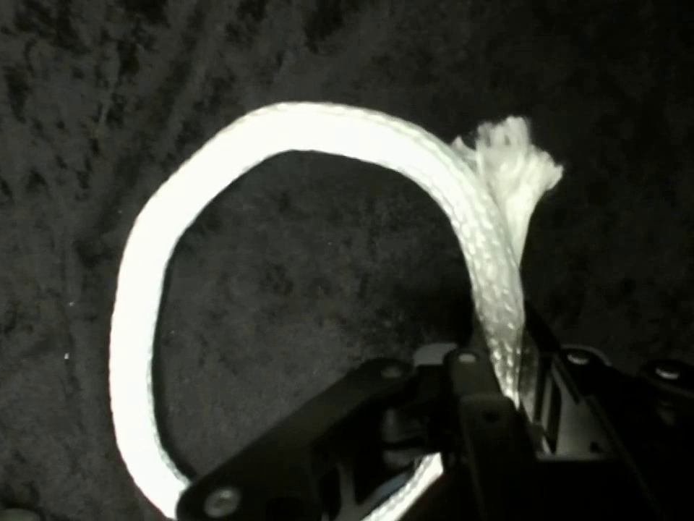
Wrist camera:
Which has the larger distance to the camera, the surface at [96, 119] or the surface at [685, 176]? surface at [96, 119]
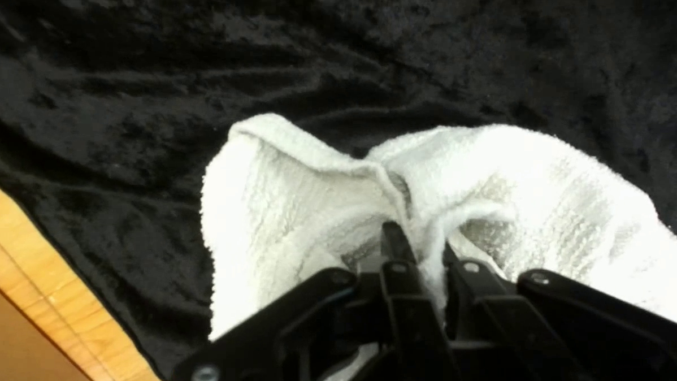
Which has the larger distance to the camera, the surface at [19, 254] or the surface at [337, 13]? surface at [19, 254]
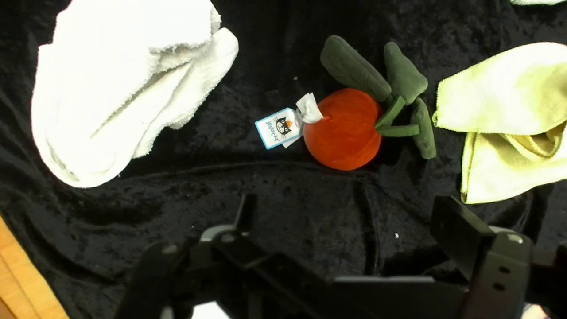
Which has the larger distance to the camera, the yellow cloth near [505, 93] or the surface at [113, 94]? yellow cloth near [505, 93]
